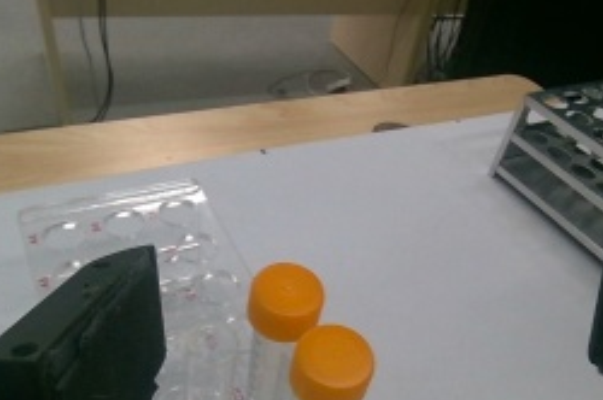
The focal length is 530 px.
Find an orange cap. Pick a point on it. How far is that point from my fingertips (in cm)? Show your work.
Where the fingertips would meet: pixel (369, 274), depth ≈ 11.2 cm
Orange cap: pixel (331, 362), depth ≈ 13.1 cm
Ahead = object depth - fingertip depth = 13.1 - 11.2 = 1.9 cm
Right of the fingertips ≈ -0.8 cm
Down from the fingertips ≈ 2.2 cm
Straight-line distance = √(ahead² + right² + down²) = √(1.9² + (-0.8)² + 2.2²) = 3.0 cm
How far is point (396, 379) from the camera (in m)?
0.275
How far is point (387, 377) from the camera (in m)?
0.275
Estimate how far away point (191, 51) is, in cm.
200.3
